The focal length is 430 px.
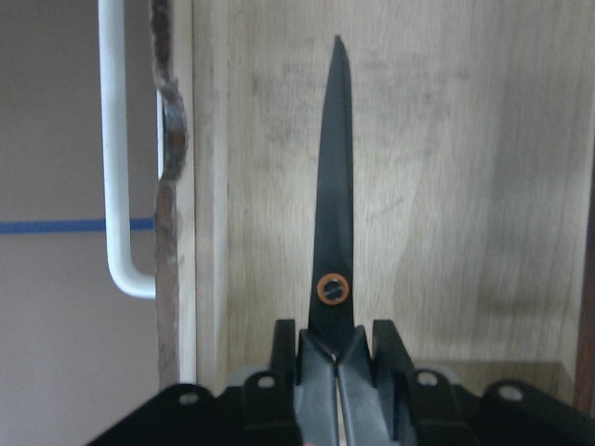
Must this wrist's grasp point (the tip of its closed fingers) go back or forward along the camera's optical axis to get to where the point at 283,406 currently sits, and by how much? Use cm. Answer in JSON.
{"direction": "back", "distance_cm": 5.9}

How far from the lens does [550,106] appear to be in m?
0.25

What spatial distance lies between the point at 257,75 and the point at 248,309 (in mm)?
136

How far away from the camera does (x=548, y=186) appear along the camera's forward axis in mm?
254

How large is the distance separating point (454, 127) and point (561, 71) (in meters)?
0.07

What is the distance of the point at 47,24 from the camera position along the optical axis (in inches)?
13.21

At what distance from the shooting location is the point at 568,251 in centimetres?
25.6

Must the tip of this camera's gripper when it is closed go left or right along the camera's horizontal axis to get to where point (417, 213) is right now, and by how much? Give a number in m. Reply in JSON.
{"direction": "right", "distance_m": 0.057}

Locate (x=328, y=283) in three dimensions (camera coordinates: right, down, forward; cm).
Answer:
(0.9, 2.2, 15.0)

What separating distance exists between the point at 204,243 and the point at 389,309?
0.12 meters

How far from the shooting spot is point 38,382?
36.4 centimetres

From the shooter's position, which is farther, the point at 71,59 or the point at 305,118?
the point at 71,59

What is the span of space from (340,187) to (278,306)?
124mm

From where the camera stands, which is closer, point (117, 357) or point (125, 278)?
point (125, 278)

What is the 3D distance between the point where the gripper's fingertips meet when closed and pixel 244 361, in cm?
11.0

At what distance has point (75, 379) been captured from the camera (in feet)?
1.21

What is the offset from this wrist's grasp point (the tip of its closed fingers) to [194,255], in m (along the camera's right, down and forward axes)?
(-0.063, -0.043, 0.046)

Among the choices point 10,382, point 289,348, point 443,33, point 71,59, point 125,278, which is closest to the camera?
point 289,348

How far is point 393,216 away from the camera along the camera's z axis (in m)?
0.25

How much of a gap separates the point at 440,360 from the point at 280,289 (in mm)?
107

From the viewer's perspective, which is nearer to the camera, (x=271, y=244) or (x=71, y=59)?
(x=271, y=244)

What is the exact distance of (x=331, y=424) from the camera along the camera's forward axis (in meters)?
0.14

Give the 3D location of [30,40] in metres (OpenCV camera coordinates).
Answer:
(-0.213, -0.143, 0.335)

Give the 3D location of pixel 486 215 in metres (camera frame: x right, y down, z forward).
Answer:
(0.110, -0.004, 0.255)

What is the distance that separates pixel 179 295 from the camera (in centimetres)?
19.5

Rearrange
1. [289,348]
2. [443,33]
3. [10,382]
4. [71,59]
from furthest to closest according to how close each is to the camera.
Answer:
[10,382] → [71,59] → [443,33] → [289,348]

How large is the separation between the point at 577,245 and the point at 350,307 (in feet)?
0.60
